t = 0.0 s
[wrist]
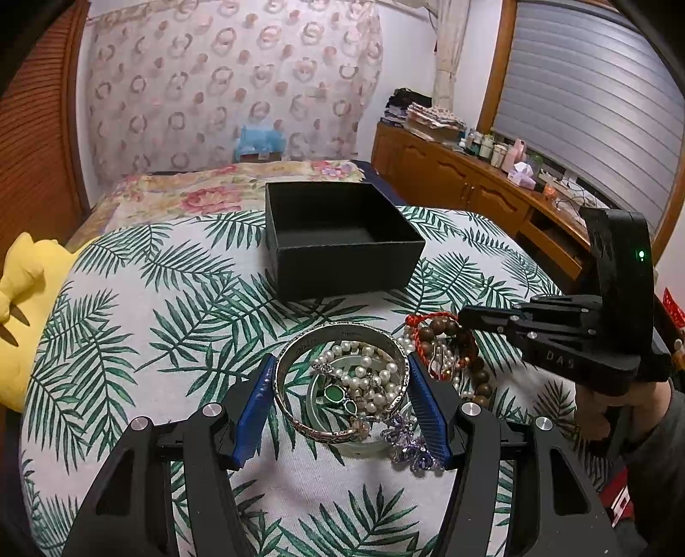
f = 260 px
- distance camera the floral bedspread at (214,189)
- 100.7 centimeters
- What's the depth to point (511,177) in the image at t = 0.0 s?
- 108.0 centimeters
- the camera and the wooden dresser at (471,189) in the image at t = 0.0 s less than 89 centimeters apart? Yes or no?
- No
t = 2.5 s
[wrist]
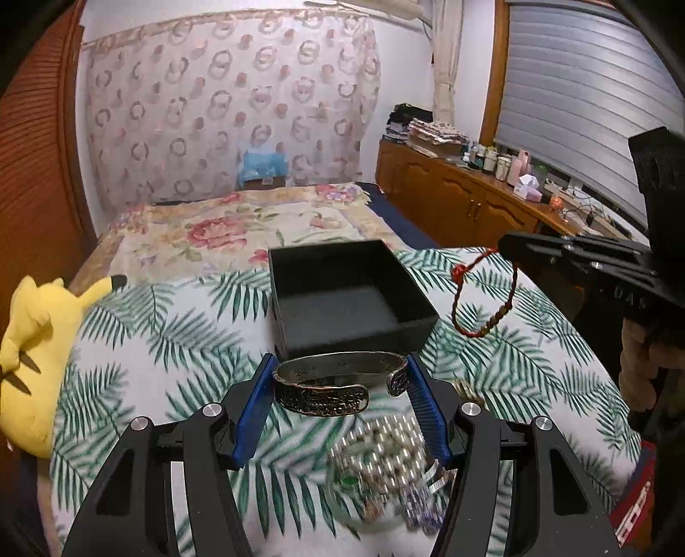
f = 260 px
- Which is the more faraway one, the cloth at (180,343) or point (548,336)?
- Point (548,336)
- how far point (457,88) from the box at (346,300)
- 221.5 centimeters
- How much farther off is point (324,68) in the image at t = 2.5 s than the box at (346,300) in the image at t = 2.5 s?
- 113.7 centimeters
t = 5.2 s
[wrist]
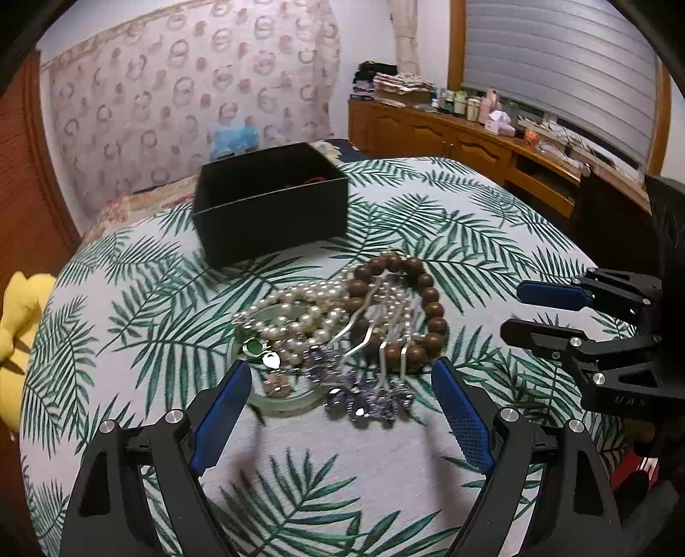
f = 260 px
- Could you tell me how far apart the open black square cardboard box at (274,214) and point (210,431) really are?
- 16.4 centimeters
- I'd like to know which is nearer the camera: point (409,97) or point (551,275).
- Point (551,275)
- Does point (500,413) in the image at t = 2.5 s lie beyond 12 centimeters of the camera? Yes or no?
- Yes
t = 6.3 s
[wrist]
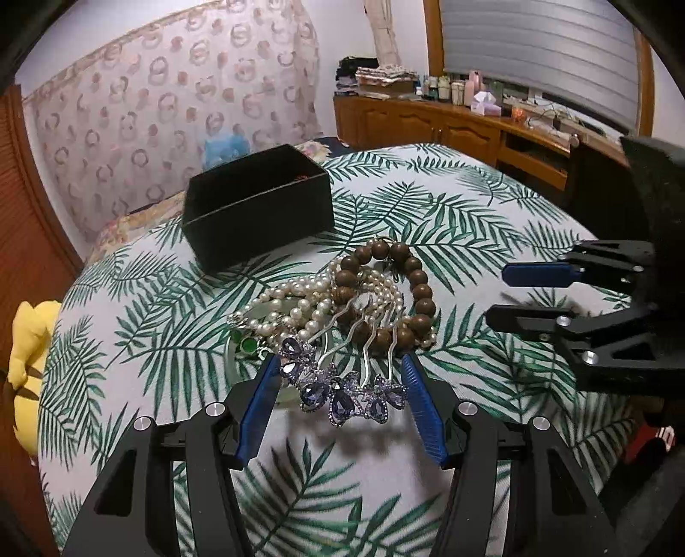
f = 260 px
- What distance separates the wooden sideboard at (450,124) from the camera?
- 109.4 centimeters
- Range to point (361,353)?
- 15.6 centimeters
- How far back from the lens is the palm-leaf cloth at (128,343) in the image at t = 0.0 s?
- 16.0 centimeters
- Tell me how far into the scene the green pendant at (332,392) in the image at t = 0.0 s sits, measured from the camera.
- 16.6 centimeters
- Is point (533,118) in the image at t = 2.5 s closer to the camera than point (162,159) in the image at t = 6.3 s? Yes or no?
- Yes
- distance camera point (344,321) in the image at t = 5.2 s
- 16.1 centimeters
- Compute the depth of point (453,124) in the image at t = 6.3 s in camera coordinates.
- 107.4 centimeters
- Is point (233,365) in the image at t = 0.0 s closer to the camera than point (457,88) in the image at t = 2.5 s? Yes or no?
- Yes
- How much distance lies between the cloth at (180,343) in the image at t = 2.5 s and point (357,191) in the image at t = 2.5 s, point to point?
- 131.4 centimeters
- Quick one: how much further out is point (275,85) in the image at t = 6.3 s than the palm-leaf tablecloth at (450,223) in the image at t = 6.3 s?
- 126.8 centimeters
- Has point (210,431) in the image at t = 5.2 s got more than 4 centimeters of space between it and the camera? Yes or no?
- Yes
